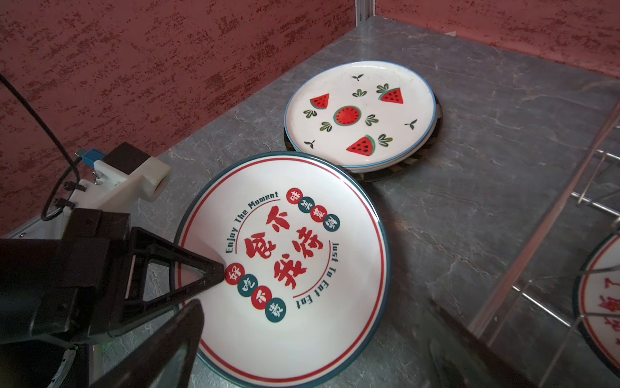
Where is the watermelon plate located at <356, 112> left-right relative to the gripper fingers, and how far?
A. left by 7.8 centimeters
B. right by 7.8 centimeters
B.
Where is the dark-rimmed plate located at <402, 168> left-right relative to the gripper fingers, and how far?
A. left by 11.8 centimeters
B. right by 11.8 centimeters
B.
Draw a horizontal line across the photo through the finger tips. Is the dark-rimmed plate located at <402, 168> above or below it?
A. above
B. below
A.
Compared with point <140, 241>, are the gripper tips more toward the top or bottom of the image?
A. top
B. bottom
B.
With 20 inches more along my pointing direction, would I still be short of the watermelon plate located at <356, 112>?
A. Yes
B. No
B.
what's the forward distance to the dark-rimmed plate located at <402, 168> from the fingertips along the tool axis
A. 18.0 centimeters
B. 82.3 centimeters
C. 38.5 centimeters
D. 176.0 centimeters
A.
